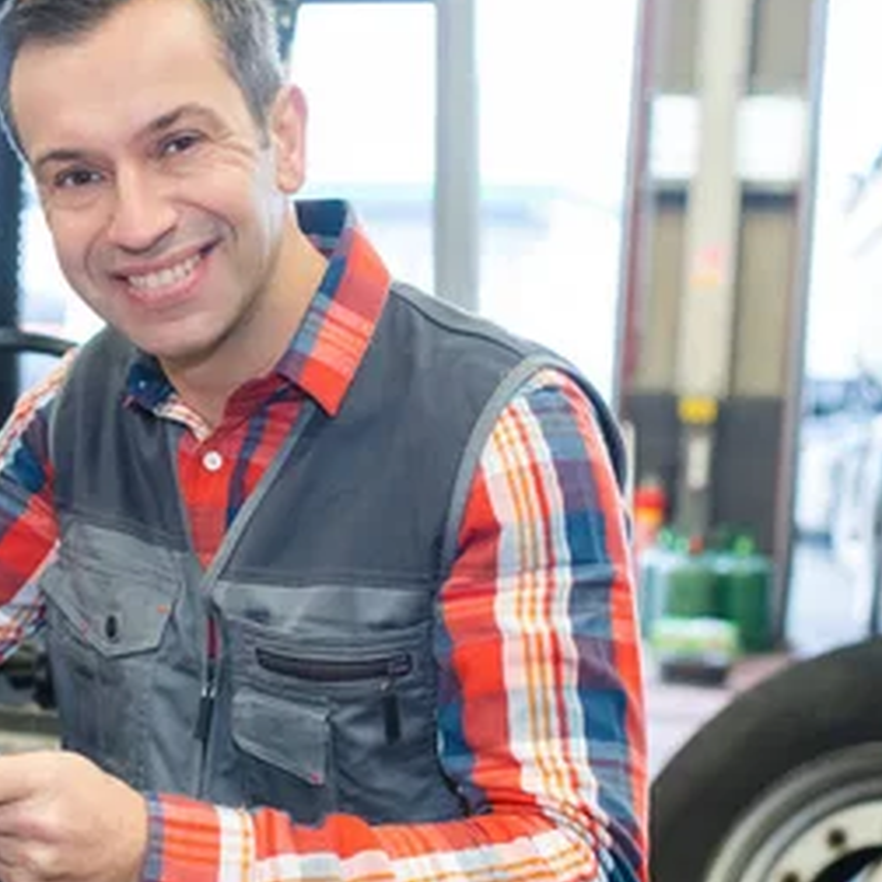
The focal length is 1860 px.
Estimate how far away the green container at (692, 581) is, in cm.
827.3
